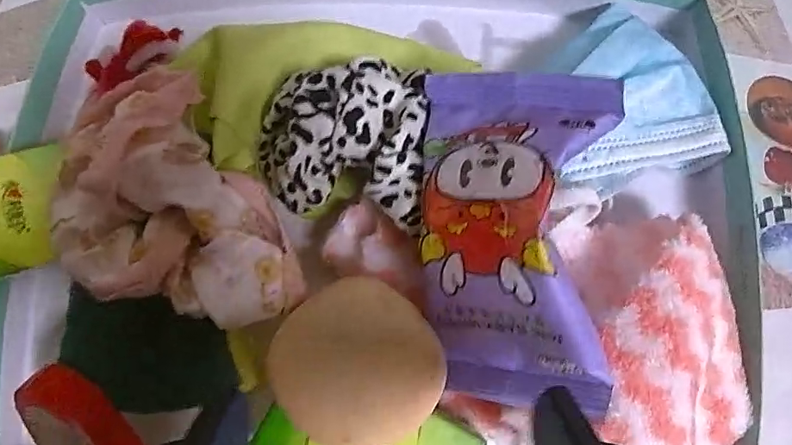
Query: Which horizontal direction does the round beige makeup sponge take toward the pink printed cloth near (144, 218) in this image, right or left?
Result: left
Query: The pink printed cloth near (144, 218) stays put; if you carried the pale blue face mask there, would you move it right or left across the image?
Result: left
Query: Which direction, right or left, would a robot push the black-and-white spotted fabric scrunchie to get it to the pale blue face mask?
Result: right
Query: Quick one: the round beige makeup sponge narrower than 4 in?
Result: yes
